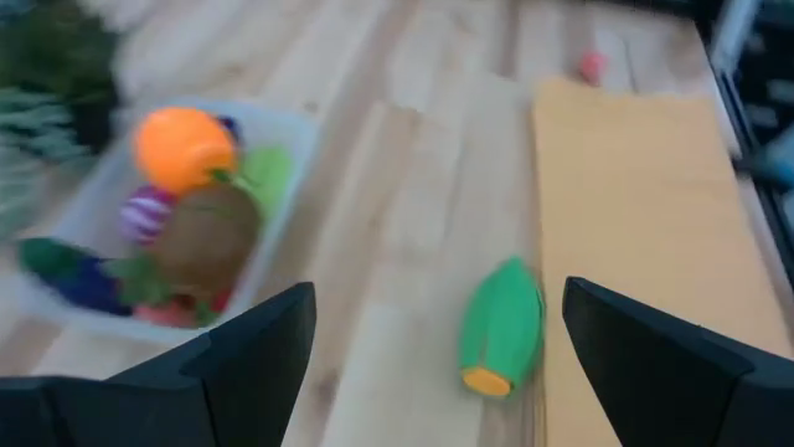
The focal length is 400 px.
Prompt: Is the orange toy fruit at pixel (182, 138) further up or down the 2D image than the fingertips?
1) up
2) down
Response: 1) up

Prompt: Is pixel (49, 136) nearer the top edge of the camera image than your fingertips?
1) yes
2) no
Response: 1) yes

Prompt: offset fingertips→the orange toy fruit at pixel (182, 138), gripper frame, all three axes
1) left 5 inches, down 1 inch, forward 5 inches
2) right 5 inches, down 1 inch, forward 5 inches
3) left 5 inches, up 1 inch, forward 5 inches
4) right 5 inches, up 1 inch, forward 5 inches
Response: 3) left 5 inches, up 1 inch, forward 5 inches

